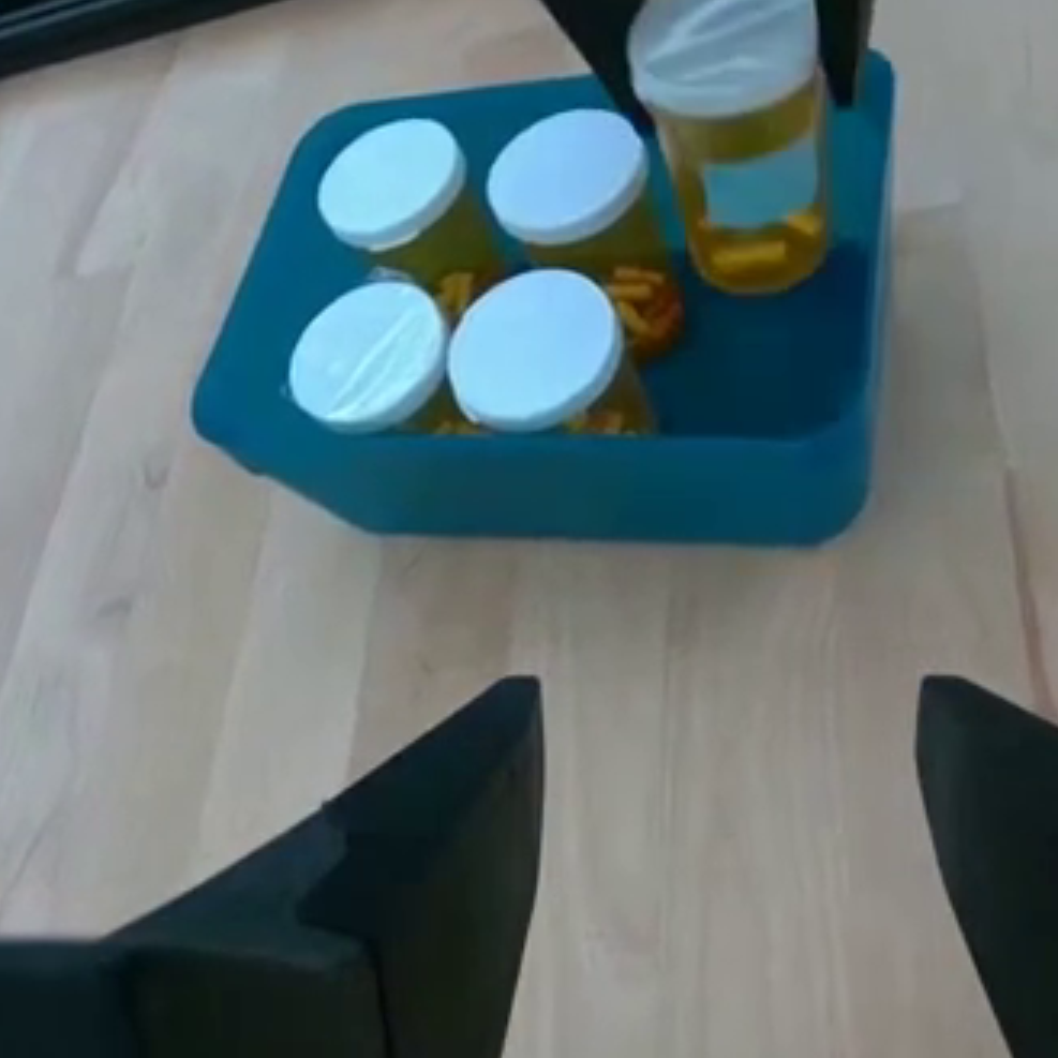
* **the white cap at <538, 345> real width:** 1.7 inches
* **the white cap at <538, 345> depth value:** 10.1 inches
